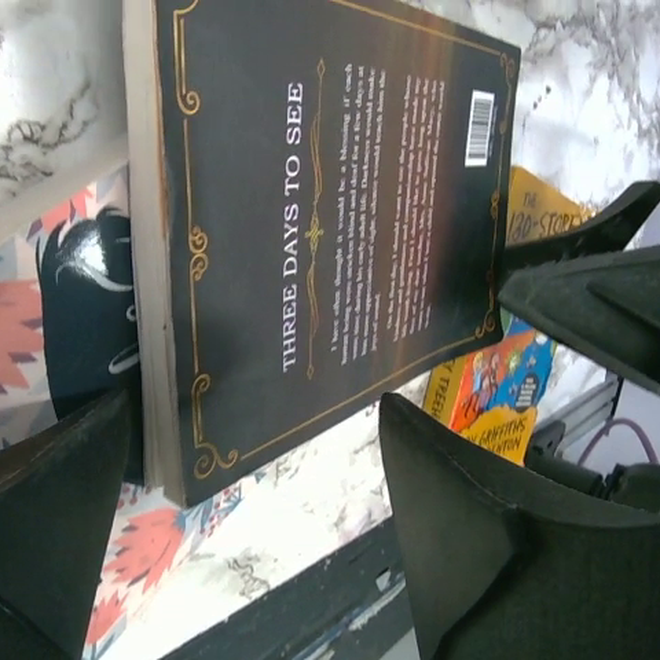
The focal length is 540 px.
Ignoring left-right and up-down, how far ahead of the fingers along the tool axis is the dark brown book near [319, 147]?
7 cm

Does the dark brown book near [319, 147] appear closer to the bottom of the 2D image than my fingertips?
nope

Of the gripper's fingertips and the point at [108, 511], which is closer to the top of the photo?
the gripper's fingertips

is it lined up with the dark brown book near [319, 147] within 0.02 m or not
nope

